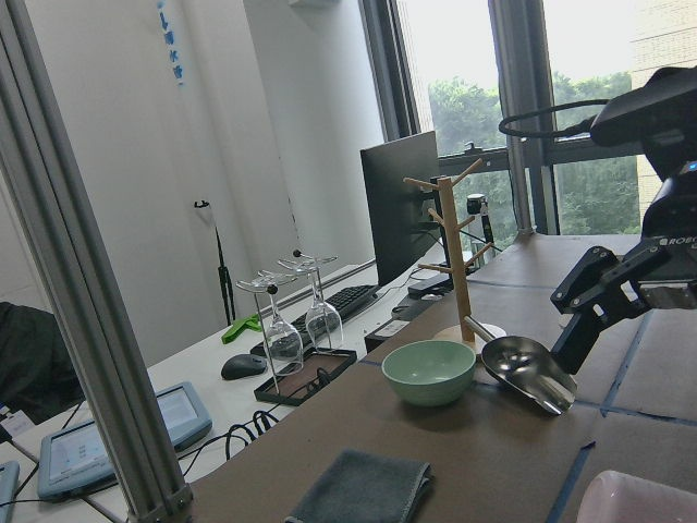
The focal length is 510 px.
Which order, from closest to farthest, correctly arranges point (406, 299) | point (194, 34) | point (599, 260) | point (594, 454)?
point (599, 260), point (594, 454), point (406, 299), point (194, 34)

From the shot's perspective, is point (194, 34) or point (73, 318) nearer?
point (73, 318)

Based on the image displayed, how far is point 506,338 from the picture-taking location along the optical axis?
0.76 m

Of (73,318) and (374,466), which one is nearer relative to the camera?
(73,318)

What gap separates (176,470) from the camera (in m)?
0.60

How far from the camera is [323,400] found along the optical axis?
2.636 feet

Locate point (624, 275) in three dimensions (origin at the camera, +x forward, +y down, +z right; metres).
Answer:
(0.443, 0.009, 0.241)

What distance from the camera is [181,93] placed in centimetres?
275.0

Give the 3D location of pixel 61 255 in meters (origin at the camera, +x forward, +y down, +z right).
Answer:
(0.494, -0.009, -0.281)

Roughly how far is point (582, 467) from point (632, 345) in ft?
1.01

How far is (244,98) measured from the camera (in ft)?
8.69

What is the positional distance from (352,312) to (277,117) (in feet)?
5.08

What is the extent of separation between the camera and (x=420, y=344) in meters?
0.80

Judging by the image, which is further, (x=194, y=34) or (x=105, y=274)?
(x=194, y=34)

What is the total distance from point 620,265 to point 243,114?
8.196ft

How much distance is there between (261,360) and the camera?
3.992ft

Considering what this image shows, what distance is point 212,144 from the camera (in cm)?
284.1

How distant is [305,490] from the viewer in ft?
1.97

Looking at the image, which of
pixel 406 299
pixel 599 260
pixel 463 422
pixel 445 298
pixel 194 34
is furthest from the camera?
pixel 194 34

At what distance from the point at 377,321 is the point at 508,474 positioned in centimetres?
82.0

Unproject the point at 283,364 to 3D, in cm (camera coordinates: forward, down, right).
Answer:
(107.3, 21.2, -13.8)

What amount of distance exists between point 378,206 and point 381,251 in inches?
4.17

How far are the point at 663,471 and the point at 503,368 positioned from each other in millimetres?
244
